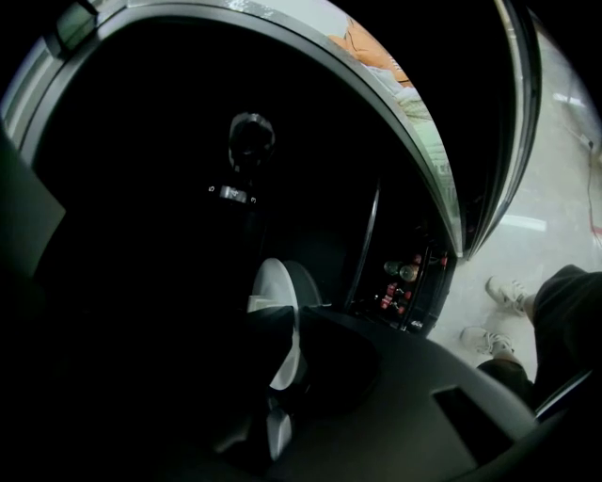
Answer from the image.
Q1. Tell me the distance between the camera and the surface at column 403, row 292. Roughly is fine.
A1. It's 462 mm away.

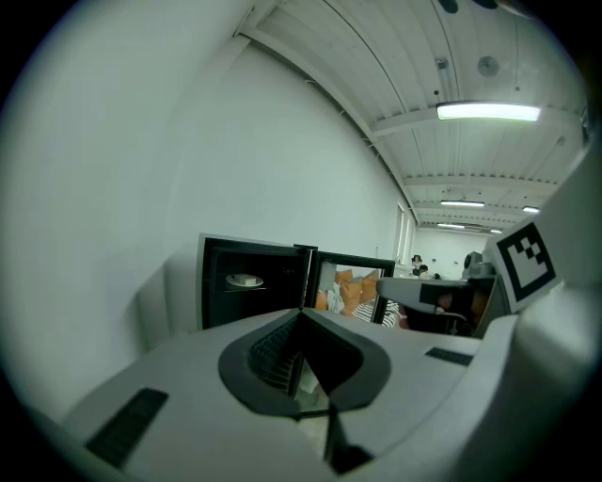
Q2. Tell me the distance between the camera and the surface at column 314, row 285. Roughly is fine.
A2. It's 520 mm away.

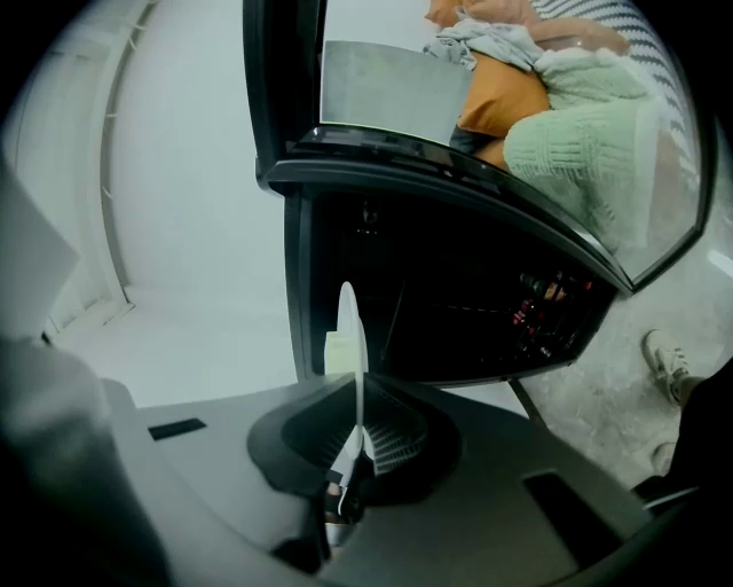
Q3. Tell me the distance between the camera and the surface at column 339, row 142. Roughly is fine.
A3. It's 99 mm away.

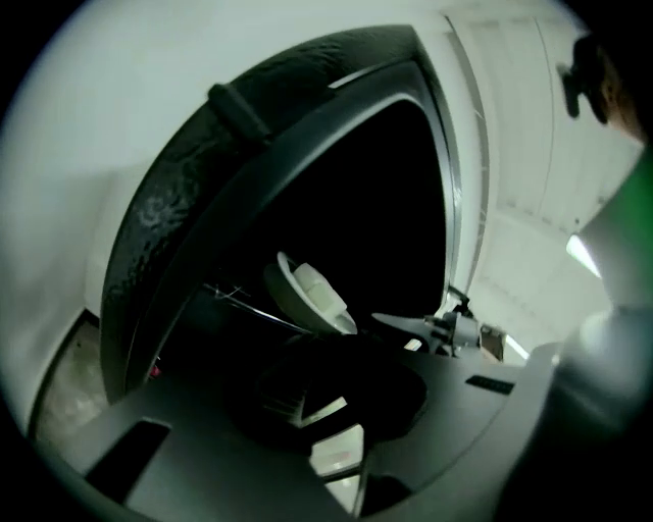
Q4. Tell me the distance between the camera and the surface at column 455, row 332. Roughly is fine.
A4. It's 123 mm away.

